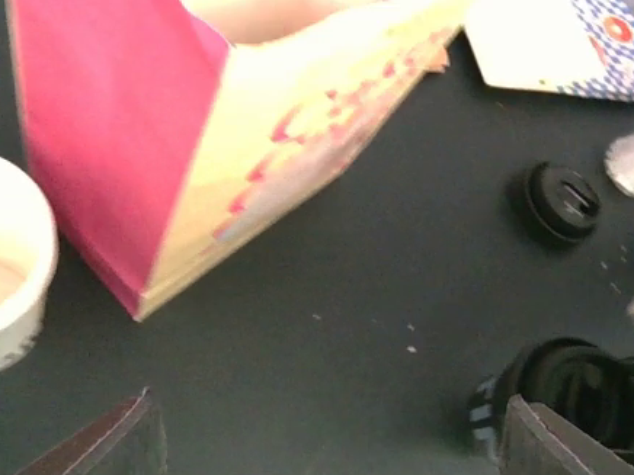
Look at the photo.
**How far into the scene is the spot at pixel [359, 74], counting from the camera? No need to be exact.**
Estimated at 24 centimeters.

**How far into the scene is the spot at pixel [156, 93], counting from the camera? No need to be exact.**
Estimated at 19 centimeters.

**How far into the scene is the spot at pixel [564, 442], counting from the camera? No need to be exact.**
Estimated at 8 centimeters.

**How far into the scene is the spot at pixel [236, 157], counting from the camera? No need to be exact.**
Estimated at 23 centimeters.

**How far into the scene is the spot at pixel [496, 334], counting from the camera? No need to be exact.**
Estimated at 47 centimeters.

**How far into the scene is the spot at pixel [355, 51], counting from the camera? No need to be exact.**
Estimated at 21 centimeters.

